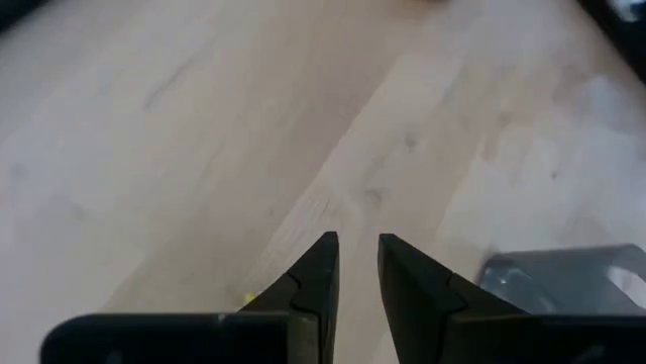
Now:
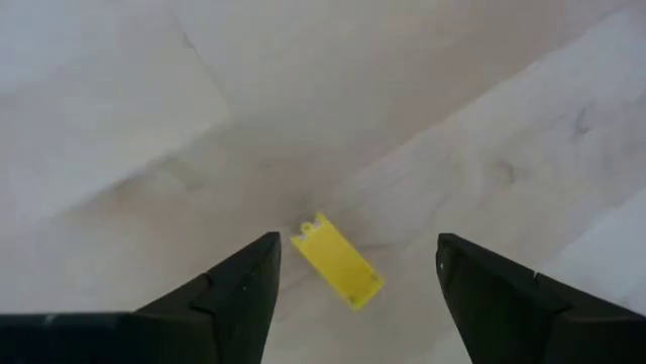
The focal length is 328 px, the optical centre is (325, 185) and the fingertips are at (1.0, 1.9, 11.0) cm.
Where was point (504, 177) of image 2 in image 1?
[374, 200]
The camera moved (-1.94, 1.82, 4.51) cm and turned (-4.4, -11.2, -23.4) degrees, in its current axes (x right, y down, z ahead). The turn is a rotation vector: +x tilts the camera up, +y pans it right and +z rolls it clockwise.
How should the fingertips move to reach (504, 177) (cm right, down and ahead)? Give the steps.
Match in image 1: (374, 200)
Lens distortion: small
With the camera's turn undone = (374, 200) rotated by (4.4, 11.2, 23.4) degrees = (435, 208)
Disparity in x = 435 − 504 = -69 px
Pixels from centre = 435 − 325 = 110 px
Depth = (focal length × move right − pixels from centre × move ahead) / disparity = (328 × (-1.94) − 110 × 4.51) / (-69) = (-636.32 − 496.1) / (-69) = -1132.42 / (-69) = 16.4 cm
Right of the camera = (x − centre x) × depth / focal length = (504 − 325) × 16.4 / 328 = 8.9 cm
Down from the camera = (y − centre y) × depth / focal length = (177 − 185) × 16.4 / 328 = -0.4 cm
From the fingertips = (right, down, depth) − fingertips = (8.9, -0.4, 16.4) − (1.0, 1.9, 11.0) = (7.9, -2.3, 5.4) cm
If I closed now, would that point be between the fingertips? no
